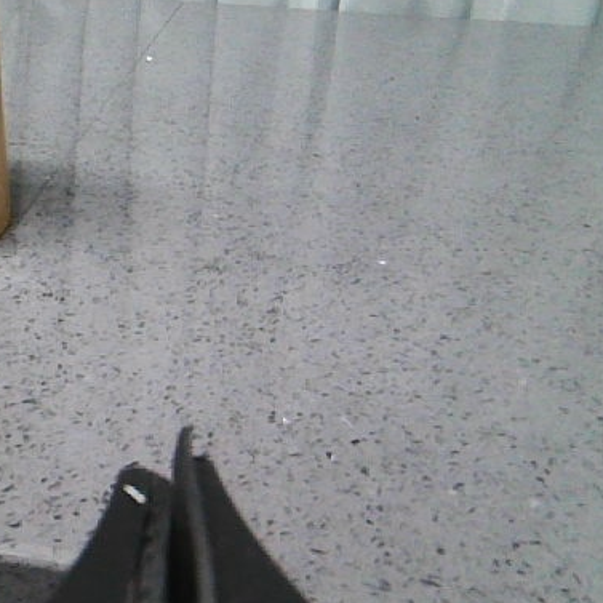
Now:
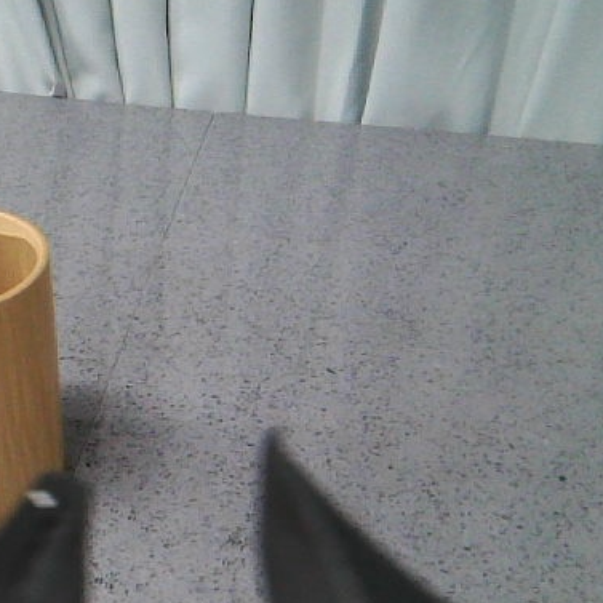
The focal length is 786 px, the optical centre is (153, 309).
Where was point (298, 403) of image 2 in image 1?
[282, 176]
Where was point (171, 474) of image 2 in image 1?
[137, 221]
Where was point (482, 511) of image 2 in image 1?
[499, 247]
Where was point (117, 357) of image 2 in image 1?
[75, 144]
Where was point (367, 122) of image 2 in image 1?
[344, 8]
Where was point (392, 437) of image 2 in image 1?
[391, 199]
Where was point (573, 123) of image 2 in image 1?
[557, 2]
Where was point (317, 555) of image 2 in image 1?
on the gripper
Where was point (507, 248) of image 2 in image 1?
[501, 83]
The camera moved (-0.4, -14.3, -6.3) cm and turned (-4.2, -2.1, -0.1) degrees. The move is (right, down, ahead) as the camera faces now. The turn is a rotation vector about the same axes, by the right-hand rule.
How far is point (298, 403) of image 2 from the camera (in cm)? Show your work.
Same point in image 1: (282, 176)
Lens distortion: small
With the camera's turn undone = (282, 176) rotated by (4.2, 2.1, 0.1) degrees = (314, 115)
Shift in y = 115 - 403 = -288 px
Pixels from centre = 115 - 309 = -194 px
Depth = (focal length * move down - pixels from centre * move ahead) / shift = (786 * (-14.3) - (-194) * (-6.3)) / (-288) = (-11239.8 - 1222.2) / (-288) = -12462 / (-288) = 43.3 cm
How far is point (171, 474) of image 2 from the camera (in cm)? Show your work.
Same point in image 1: (137, 221)
Lens distortion: small
With the camera's turn undone = (137, 221) rotated by (4.2, 2.1, 0.1) degrees = (166, 162)
Shift in y = 162 - 474 = -312 px
Pixels from centre = 162 - 309 = -147 px
Depth = (focal length * move down - pixels from centre * move ahead) / shift = (786 * (-14.3) - (-147) * (-6.3)) / (-312) = (-11239.8 - 926.1) / (-312) = -12165.9 / (-312) = 39.0 cm
